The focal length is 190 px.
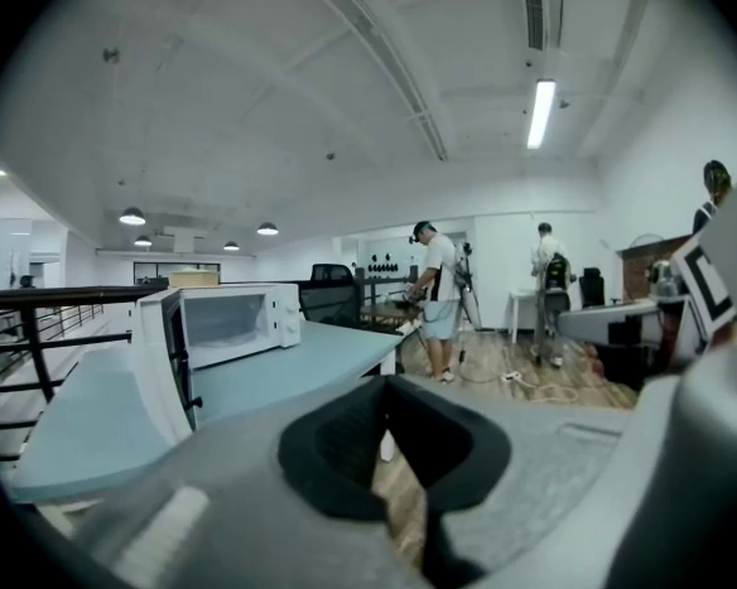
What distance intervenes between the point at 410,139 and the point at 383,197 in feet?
4.64

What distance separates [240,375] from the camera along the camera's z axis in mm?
522

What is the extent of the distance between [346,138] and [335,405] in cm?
413.5

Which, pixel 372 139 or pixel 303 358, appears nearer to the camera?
pixel 303 358

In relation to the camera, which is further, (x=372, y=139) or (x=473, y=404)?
(x=372, y=139)

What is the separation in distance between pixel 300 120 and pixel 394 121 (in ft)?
5.23

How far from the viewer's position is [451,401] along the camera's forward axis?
0.224 ft

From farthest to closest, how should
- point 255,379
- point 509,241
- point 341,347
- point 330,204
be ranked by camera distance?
point 330,204, point 509,241, point 341,347, point 255,379

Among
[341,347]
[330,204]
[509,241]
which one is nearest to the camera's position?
[341,347]

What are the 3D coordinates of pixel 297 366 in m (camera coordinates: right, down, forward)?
(-0.245, 0.248, 0.618)

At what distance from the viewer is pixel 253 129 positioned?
7.532ft

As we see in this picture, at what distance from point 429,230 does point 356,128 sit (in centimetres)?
254.4

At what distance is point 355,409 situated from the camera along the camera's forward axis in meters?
0.08

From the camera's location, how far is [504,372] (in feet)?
6.39

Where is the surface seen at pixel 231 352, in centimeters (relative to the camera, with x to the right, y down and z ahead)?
(-50.6, 21.9, 61.3)

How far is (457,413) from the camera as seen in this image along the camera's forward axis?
61 mm

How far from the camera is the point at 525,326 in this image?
3.04 meters

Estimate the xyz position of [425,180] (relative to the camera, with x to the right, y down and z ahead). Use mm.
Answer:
(1231, -2475, 3594)

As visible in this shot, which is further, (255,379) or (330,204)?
(330,204)

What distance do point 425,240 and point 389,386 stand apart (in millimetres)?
2058

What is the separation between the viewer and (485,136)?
2.45 metres

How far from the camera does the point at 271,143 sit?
2726 mm

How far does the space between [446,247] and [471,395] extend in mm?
1918
